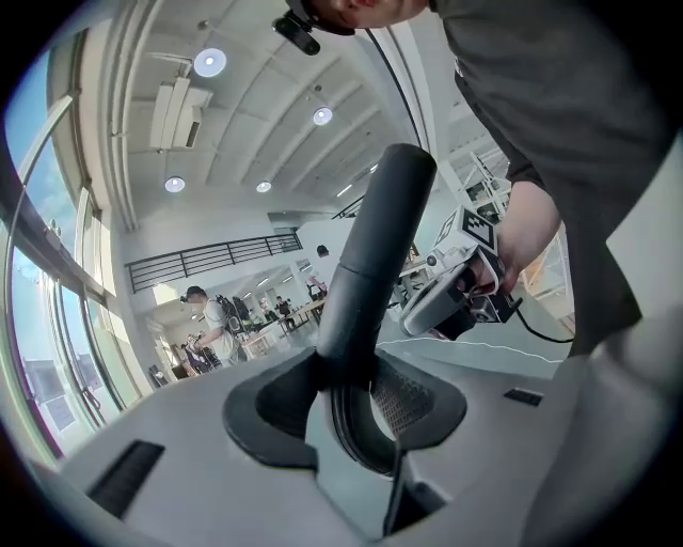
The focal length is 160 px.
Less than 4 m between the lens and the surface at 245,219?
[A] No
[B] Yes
[A]
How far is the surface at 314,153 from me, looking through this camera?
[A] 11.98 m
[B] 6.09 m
[B]
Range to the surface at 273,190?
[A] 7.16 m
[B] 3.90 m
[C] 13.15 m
[A]
